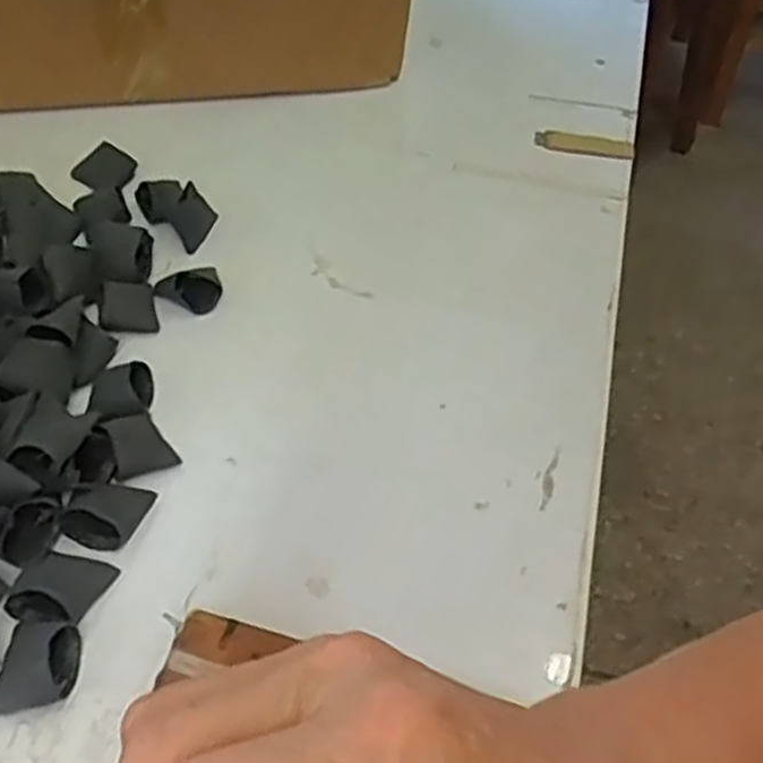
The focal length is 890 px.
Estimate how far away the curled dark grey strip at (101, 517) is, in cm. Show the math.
Opposite edges: (58, 517), (145, 517)
Actual size: about 4.4 cm
Size in pixels = 145 - 58 = 87 px
Distance = focal length * actual size / size in pixels = 890 * 4.4 / 87 = 45.0 cm
